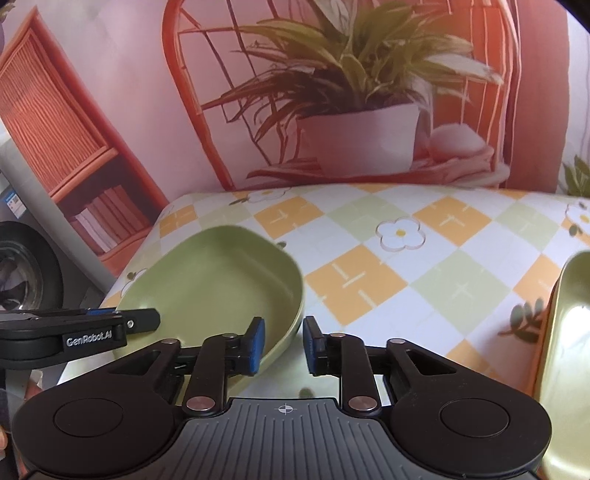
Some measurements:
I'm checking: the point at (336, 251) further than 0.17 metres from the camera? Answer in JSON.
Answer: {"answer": true}
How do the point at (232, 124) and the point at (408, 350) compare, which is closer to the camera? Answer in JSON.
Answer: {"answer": "point at (408, 350)"}
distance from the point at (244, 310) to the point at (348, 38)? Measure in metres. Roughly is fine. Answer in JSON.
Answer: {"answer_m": 0.27}
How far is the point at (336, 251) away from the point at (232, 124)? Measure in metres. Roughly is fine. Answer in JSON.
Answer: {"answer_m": 0.21}
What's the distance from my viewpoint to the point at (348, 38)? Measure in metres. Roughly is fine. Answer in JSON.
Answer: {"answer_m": 0.21}
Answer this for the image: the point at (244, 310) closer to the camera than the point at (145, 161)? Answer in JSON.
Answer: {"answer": true}
